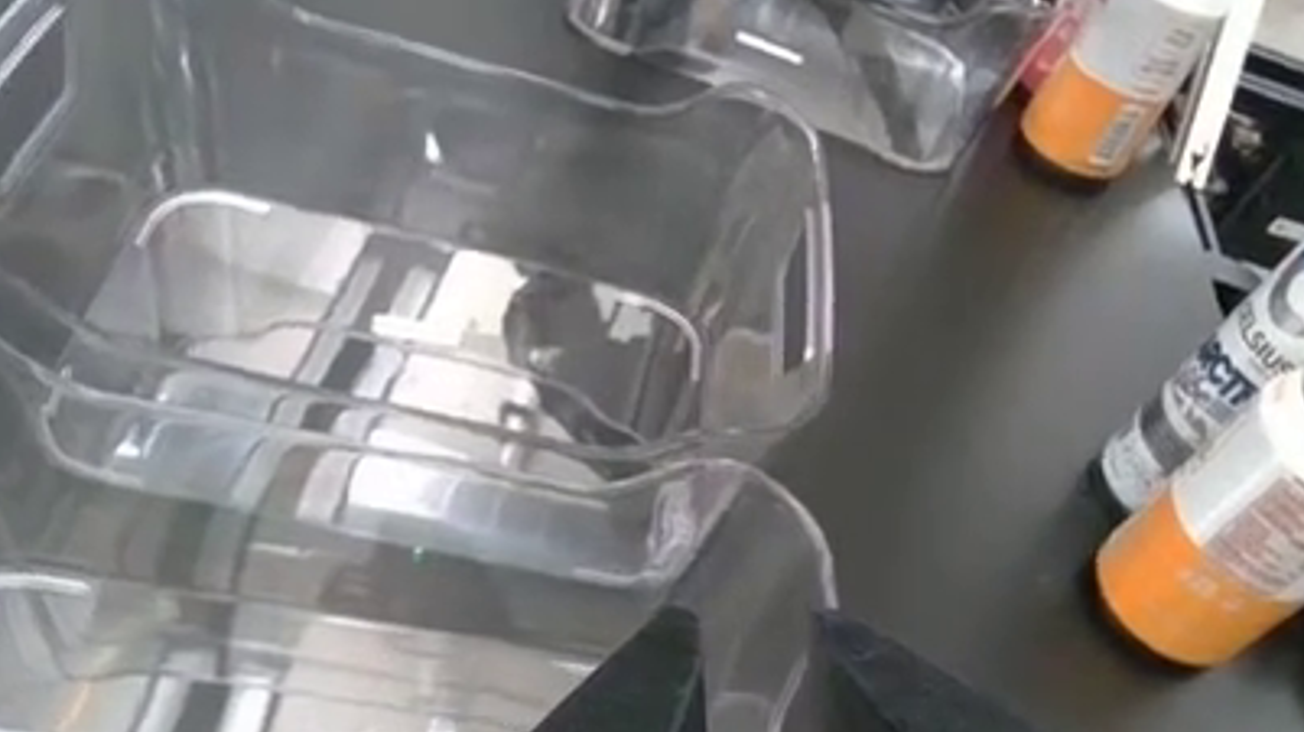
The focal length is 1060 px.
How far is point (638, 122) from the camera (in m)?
0.52
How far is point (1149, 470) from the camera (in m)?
0.44
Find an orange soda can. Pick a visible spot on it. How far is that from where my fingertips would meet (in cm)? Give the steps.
Where the fingertips would meet: at (766, 665), depth ≈ 11.0 cm
Orange soda can: at (1162, 4), depth ≈ 53.4 cm
Ahead = object depth - fingertip depth = 53.4 - 11.0 = 42.4 cm
Right of the fingertips ≈ 24.2 cm
Down from the fingertips ≈ -26.2 cm
Straight-line distance = √(ahead² + right² + down²) = √(42.4² + 24.2² + (-26.2)²) = 55.4 cm
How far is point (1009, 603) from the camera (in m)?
0.41
